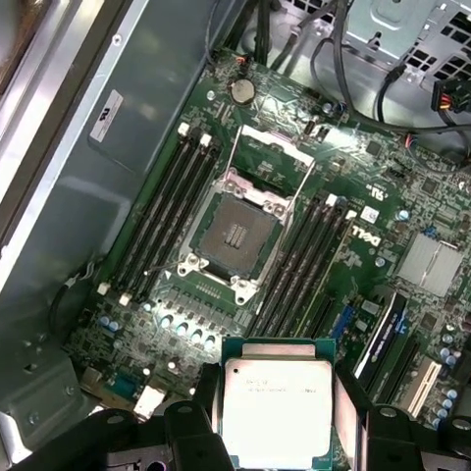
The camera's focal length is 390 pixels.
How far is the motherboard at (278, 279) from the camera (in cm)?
33.6
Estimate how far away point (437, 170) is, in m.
0.338
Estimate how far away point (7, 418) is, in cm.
20.0
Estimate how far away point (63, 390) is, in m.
0.264
